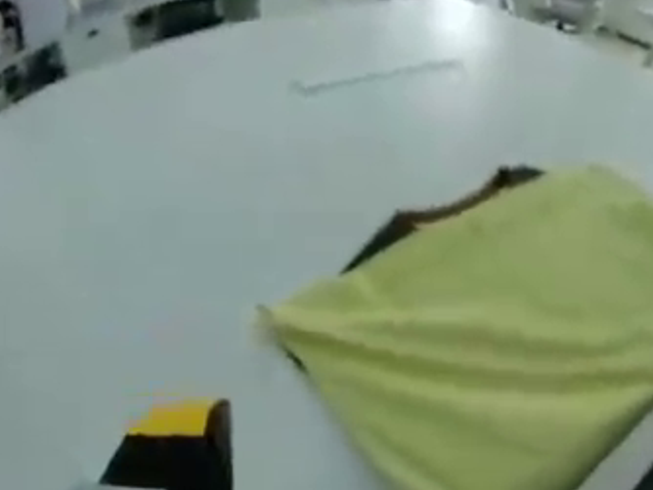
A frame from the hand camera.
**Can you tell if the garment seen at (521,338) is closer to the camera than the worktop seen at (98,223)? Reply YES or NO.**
YES

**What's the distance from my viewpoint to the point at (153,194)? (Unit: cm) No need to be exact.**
41 cm

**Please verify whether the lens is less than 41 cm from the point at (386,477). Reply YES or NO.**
YES

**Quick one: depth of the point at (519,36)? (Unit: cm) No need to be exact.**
78 cm

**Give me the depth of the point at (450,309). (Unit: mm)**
260 mm

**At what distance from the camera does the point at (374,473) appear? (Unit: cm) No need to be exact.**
19 cm

